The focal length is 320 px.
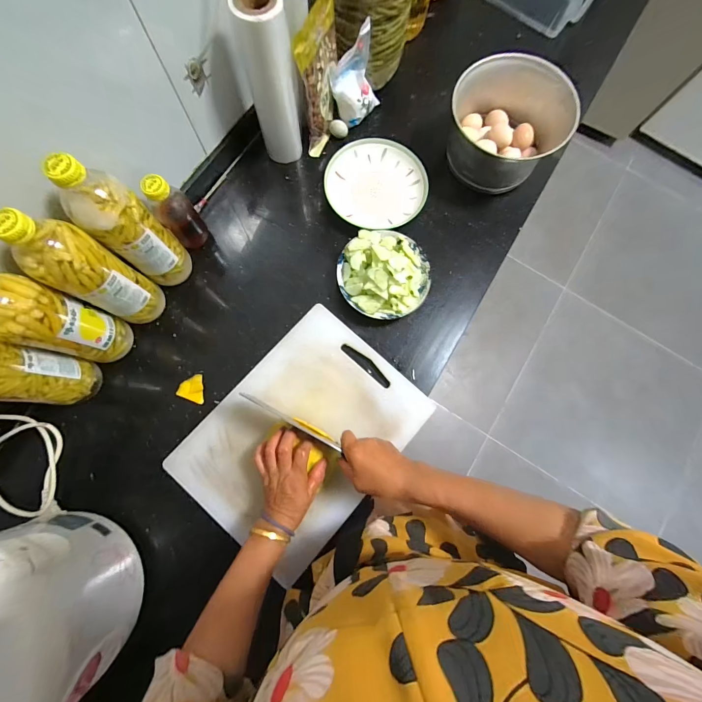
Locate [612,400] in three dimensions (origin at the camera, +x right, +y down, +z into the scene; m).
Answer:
(1.114, 0.213, 1.367)

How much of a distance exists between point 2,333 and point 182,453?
0.916 ft

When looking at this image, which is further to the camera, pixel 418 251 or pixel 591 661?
pixel 418 251

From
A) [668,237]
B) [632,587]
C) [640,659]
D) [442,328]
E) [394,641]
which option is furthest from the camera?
[668,237]

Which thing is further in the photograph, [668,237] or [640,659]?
[668,237]

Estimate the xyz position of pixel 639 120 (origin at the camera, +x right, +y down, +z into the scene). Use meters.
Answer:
(1.282, -1.023, 1.424)

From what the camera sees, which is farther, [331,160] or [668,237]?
[668,237]

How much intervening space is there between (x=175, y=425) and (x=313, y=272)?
0.369 m

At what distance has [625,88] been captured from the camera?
140.2cm

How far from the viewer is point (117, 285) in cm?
47.0

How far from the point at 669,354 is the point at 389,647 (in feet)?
5.435

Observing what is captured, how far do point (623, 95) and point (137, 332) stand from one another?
2.108 metres

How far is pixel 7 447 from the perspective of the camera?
1.737 ft

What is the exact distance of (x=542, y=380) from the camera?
144.0 cm

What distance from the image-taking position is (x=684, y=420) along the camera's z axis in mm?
1276

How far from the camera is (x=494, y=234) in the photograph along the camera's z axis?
0.662m

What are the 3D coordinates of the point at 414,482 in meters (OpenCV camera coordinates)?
(0.078, 0.162, 0.395)

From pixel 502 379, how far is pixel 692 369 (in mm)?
708

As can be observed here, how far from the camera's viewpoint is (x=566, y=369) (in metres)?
1.408

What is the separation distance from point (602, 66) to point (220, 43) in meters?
0.994

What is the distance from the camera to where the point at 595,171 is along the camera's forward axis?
1558 mm

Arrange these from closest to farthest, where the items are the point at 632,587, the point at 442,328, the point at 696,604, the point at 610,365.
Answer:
the point at 696,604 → the point at 632,587 → the point at 442,328 → the point at 610,365

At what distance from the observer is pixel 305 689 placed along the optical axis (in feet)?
0.599
